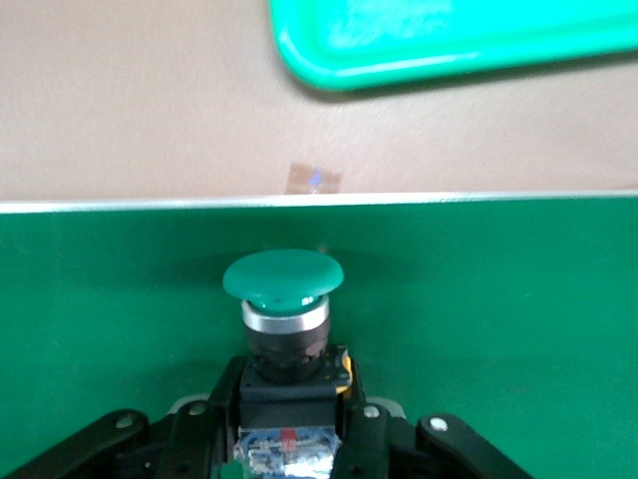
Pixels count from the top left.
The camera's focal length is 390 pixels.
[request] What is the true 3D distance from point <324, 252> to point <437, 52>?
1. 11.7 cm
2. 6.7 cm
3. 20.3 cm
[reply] 1
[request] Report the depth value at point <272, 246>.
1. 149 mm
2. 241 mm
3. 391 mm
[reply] 1
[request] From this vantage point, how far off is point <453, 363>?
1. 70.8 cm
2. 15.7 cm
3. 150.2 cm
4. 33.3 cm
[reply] 2
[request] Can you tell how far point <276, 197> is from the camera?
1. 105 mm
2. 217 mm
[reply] 2
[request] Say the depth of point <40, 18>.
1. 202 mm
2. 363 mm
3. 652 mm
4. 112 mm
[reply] 1
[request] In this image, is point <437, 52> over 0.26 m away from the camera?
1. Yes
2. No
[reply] 2
